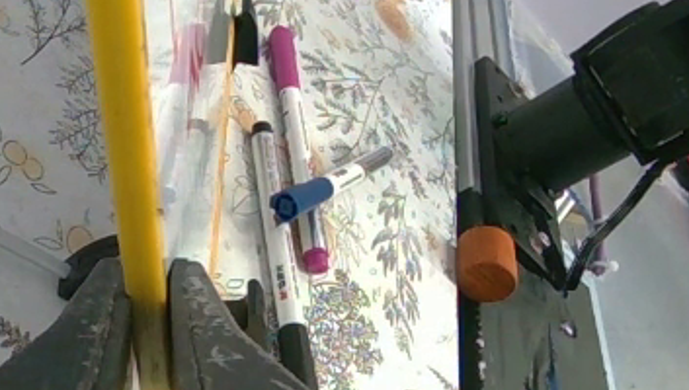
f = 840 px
The real-world distance between the surface at (22,166) and the surface at (436,174) is approximately 30.1 cm.
Seen from the camera, of the surface at (436,174) and the surface at (90,180) the further one is the surface at (436,174).
The depth at the surface at (553,305) is 53.6 cm.
The vector from the surface at (485,80) to the surface at (553,305) has a length of 17.9 cm.
